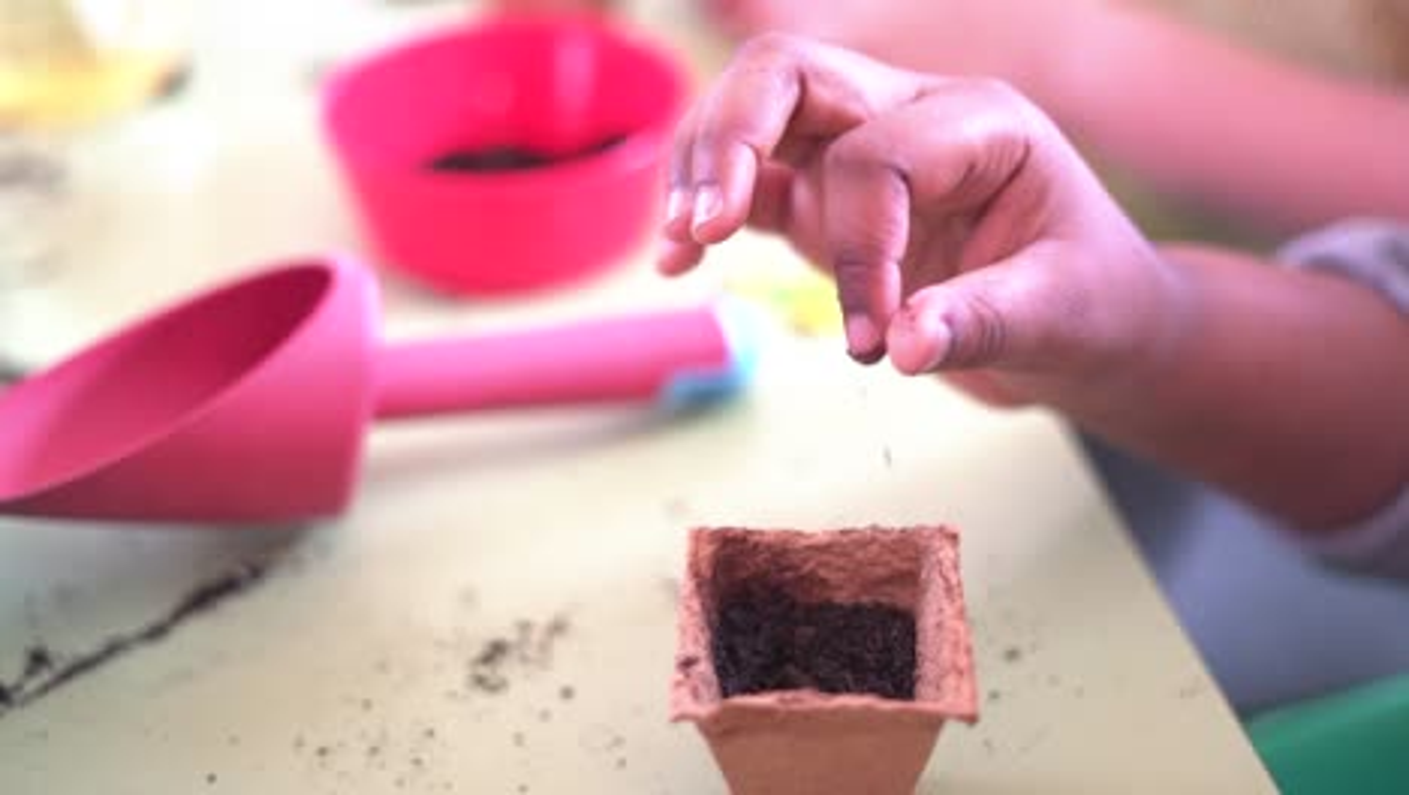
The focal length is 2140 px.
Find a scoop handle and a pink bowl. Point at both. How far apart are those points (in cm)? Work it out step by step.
Scoop handle: pixel (570, 365), depth: about 58.8 cm
Pink bowl: pixel (495, 115), depth: about 70.9 cm
Difference in the image plane: about 9.1 cm
Depth difference = 70.9 - 58.8 = 12.1 cm
Distance = sqrt(difference in the image plane^2 + depth difference^2) = sqrt(9.1^2 + 12.1^2) = 15.1 cm
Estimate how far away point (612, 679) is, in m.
0.516
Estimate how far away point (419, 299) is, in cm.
65.7
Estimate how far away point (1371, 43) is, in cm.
68.9
